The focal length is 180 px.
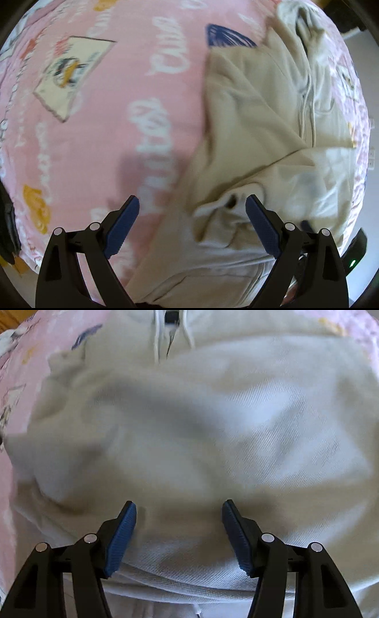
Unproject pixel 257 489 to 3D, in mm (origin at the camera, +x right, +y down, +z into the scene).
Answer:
(50, 18, 121)

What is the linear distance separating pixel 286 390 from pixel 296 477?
7.6 cm

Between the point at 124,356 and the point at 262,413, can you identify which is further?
the point at 124,356

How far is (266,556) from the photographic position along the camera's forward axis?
0.227 ft

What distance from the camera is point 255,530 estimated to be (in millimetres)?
87

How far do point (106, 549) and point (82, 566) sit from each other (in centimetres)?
1.6

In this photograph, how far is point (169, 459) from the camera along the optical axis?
0.443ft

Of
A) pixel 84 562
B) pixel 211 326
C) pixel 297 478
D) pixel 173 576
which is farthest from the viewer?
pixel 211 326

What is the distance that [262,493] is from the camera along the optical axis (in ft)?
0.40

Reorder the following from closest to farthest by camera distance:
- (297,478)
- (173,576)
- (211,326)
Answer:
1. (173,576)
2. (297,478)
3. (211,326)

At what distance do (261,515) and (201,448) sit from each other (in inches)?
2.67

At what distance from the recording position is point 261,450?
12.6 centimetres

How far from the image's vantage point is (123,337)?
0.670 ft

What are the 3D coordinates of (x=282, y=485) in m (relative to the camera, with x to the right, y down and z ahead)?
(0.070, 0.016, 0.121)

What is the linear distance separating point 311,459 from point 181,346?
18.8 centimetres

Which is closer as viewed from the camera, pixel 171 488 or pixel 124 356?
pixel 171 488

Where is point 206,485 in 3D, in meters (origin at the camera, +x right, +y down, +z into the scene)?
(0.012, 0.015, 0.126)

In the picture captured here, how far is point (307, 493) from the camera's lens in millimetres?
117

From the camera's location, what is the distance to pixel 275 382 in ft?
0.43

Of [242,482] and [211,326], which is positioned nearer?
[242,482]

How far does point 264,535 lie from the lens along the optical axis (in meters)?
0.08

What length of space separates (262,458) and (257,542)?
6.7cm

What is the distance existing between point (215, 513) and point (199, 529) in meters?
0.02
